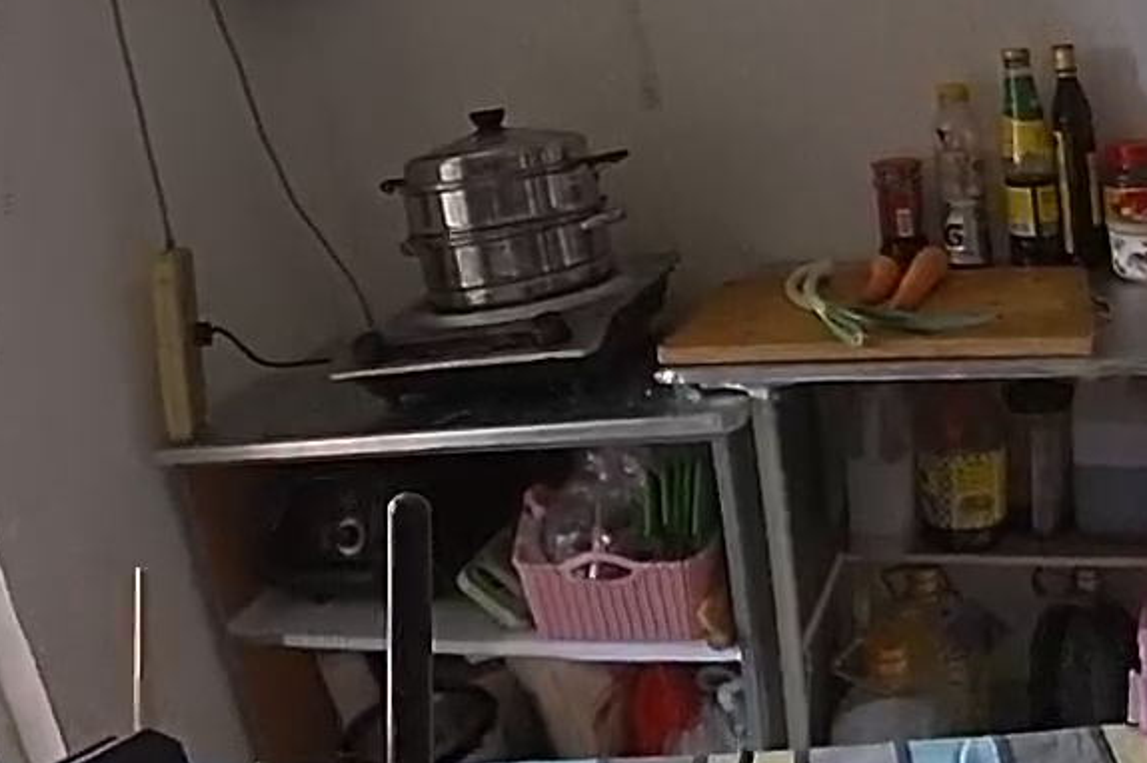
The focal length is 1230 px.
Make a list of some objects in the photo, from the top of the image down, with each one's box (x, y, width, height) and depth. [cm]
wooden cutting board: [659, 268, 436, 100]; 126.4 cm
clear plastic container: [843, 385, 76, 168]; 143.5 cm
pink plastic basket: [514, 545, 213, 102]; 132.9 cm

